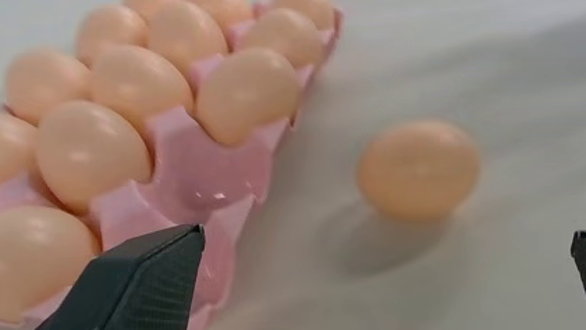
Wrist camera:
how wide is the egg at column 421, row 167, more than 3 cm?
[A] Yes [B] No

[A]

